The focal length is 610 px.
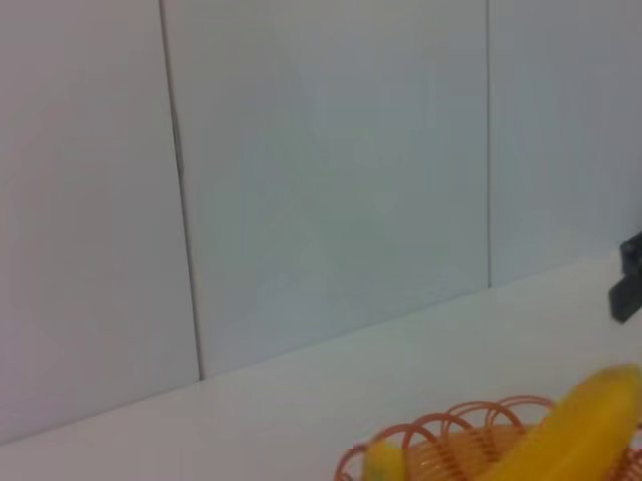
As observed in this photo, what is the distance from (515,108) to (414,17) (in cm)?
19.2

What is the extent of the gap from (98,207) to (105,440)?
16.6 centimetres

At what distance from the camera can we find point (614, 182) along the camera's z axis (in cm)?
88.1

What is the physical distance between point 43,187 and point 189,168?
0.355 ft

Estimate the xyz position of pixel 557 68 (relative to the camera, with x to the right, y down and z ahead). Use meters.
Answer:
(0.296, -0.214, 0.753)

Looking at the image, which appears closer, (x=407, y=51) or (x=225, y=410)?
(x=225, y=410)

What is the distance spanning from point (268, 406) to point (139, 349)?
0.368 feet

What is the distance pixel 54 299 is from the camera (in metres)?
0.443

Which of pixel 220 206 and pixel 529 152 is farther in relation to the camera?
pixel 529 152

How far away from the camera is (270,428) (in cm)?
44.0

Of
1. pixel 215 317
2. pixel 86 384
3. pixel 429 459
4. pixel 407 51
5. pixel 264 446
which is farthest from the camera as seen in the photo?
pixel 407 51

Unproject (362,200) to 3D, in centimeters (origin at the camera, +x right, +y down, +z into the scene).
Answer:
(4.8, -4.2, 60.1)

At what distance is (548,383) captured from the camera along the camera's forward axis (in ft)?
1.604

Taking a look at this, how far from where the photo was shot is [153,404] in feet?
1.602

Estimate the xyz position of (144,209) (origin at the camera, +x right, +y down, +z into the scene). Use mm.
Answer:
(-130, -26, 470)

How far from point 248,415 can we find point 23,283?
0.610ft

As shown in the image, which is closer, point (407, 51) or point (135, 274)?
point (135, 274)

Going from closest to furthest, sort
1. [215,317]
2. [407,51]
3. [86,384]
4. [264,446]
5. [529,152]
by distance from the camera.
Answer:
1. [264,446]
2. [86,384]
3. [215,317]
4. [407,51]
5. [529,152]

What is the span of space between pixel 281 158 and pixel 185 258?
0.121 metres

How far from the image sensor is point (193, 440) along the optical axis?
16.92 inches

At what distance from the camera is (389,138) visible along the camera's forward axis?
0.609 meters

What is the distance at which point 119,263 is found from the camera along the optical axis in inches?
18.34

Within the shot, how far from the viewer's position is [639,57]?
863 millimetres
